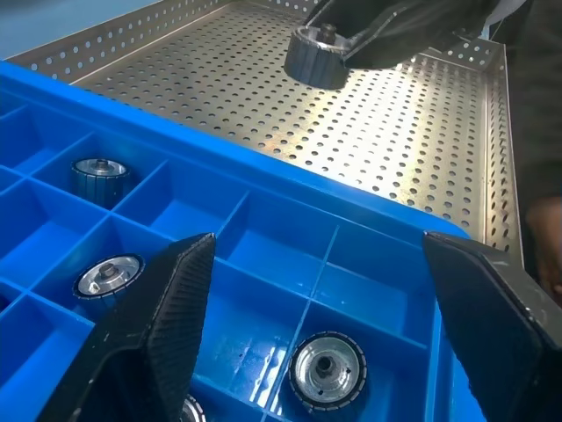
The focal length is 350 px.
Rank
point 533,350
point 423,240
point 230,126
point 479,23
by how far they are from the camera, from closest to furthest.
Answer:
point 533,350 < point 423,240 < point 479,23 < point 230,126

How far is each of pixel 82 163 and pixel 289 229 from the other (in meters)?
0.134

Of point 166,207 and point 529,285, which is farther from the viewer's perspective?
point 166,207

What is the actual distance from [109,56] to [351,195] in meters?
0.347

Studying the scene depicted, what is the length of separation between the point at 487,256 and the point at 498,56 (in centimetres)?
56.9

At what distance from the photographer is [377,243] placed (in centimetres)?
18.7

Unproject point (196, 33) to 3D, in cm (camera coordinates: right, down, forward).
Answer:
(-11.5, -24.6, 46.9)

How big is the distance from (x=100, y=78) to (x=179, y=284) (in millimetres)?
367

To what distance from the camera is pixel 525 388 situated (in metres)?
0.061

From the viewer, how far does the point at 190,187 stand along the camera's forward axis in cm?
21.7

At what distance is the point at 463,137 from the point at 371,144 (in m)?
0.119

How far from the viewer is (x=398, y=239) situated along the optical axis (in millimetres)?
180

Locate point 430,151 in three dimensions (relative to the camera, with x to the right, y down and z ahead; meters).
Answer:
(0.152, -0.062, 0.346)

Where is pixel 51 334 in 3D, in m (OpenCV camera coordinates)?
(-0.111, 0.059, 0.165)

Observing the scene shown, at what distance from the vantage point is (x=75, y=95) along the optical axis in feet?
0.691

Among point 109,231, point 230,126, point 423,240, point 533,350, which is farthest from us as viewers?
point 230,126

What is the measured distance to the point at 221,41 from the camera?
46.1cm

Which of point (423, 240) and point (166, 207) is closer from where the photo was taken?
point (423, 240)

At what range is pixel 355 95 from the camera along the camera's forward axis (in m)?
0.404

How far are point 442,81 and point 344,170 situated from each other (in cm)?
28.5

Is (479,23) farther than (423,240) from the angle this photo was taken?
Yes

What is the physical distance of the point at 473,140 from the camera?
374mm

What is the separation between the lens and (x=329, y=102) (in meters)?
0.383
